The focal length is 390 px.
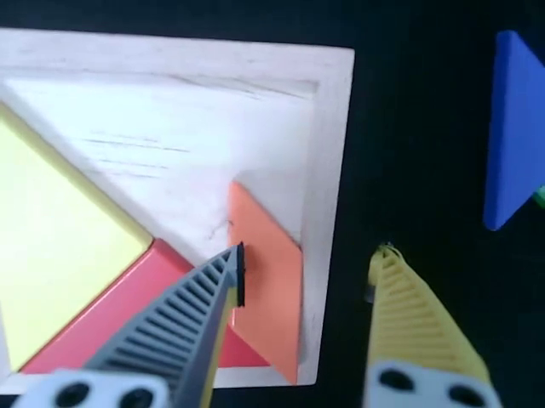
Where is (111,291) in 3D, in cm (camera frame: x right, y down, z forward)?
(-5.0, 3.1, 12.8)

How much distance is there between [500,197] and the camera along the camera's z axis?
131 mm

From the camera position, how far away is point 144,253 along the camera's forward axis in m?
0.13

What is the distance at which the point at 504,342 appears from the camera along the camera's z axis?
0.15m

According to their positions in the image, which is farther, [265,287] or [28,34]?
[265,287]

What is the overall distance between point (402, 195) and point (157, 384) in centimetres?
9.5

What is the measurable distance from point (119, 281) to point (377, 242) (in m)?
0.09

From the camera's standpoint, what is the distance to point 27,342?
13.2 centimetres

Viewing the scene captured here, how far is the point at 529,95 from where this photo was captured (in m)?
0.12

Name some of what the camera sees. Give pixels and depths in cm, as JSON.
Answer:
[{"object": "red triangle", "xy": [129, 306], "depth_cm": 13.0}, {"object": "yellow triangle", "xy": [60, 246], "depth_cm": 12.3}, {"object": "orange parallelogram", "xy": [268, 289], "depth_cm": 13.3}, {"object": "square wooden tray", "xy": [329, 152], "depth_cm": 12.2}]

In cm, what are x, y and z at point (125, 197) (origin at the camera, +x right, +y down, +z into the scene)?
(-4.4, 0.0, 12.3)

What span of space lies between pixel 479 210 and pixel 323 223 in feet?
0.18

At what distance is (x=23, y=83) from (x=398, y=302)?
120mm

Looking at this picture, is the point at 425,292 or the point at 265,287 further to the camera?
the point at 265,287

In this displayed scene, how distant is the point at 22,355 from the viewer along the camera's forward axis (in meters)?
0.13

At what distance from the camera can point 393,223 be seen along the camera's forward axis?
0.437 feet

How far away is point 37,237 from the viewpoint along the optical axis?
0.12m
